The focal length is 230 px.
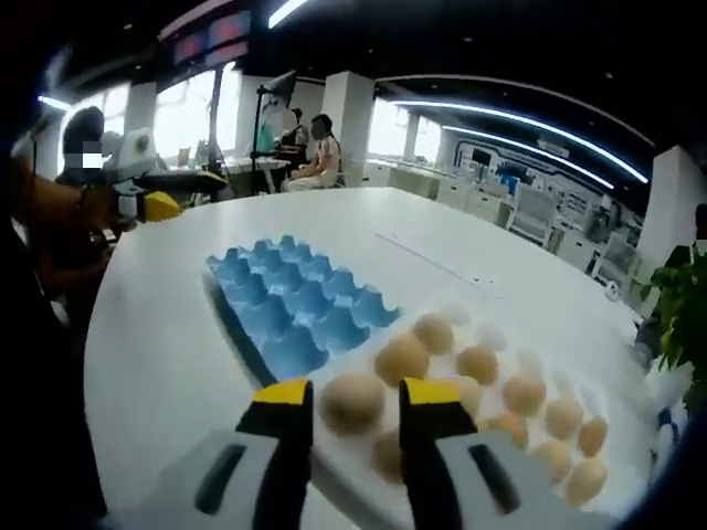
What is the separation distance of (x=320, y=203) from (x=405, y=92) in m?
5.216

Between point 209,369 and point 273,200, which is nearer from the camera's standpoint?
point 209,369

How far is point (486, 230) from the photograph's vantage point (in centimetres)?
71.5

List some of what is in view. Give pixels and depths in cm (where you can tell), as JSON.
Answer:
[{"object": "unlifted egg", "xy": [354, 400], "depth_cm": 11.9}, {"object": "white tray", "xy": [367, 479]}, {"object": "blue egg tray", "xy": [296, 311]}]

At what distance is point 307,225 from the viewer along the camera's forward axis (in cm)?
50.0

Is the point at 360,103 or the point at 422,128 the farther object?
the point at 422,128

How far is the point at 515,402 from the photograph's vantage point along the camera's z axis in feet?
0.429

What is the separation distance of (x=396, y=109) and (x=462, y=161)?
8.260 feet

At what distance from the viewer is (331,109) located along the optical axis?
356.7cm

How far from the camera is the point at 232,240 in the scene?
0.396 meters

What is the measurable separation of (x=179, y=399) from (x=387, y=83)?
17.957ft

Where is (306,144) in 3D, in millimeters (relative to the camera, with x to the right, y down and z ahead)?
(-612, -1567, 2465)

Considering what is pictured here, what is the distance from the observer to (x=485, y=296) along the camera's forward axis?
0.333 m

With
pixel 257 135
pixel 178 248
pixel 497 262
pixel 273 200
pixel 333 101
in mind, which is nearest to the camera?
pixel 178 248

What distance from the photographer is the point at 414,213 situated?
2.350 feet

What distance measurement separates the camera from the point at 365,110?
147.53 inches

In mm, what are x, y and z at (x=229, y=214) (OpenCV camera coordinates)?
(-329, -150, 520)

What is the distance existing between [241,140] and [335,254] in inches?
171.61
